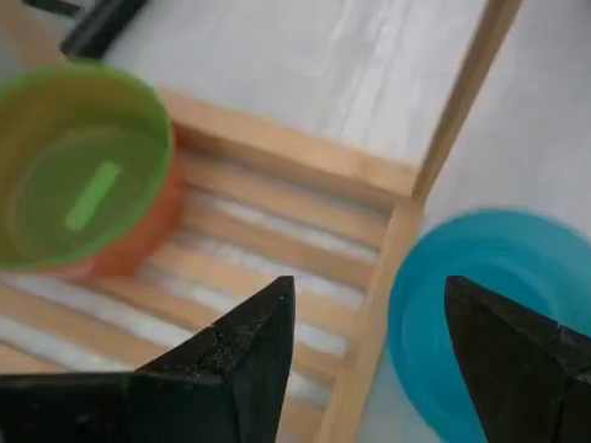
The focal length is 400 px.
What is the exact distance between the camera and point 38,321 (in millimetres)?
227

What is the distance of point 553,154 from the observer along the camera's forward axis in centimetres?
25.2

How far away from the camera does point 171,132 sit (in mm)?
212

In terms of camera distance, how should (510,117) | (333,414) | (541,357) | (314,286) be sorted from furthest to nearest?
(510,117)
(314,286)
(333,414)
(541,357)

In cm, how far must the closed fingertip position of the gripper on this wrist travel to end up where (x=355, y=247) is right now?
12.6

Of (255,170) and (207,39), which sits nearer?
(255,170)

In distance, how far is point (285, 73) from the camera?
0.965ft

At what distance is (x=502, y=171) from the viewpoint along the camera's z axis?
0.248 meters

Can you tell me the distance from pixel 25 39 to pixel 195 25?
4.81 inches

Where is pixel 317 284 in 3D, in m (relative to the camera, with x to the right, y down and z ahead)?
(0.013, 0.036, 0.225)

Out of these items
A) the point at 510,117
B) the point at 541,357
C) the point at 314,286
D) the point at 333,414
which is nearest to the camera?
the point at 541,357

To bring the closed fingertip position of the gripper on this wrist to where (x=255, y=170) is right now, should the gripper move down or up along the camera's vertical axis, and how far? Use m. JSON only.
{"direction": "up", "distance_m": 0.052}

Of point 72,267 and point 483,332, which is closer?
point 483,332

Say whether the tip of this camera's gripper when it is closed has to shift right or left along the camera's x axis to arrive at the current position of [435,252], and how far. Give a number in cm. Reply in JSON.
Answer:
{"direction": "right", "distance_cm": 5.8}

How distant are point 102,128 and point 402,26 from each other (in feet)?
0.756

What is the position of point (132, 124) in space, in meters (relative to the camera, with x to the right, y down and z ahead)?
(-0.099, -0.059, 0.253)

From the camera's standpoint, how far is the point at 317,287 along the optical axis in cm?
22.4

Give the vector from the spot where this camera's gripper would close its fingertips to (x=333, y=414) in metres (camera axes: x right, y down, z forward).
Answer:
(-0.002, 0.075, 0.086)

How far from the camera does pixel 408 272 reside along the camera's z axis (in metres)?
0.213

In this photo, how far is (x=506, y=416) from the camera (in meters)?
0.072

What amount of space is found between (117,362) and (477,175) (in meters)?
0.237

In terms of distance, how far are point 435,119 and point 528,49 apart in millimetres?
107

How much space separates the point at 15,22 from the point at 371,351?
10.15 inches

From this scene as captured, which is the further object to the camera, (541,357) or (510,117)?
(510,117)

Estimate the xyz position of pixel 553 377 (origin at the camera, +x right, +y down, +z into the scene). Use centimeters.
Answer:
(4.0, 2.4, 5.8)

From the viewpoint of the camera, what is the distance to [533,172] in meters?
0.246

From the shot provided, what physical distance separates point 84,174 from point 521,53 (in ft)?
1.046
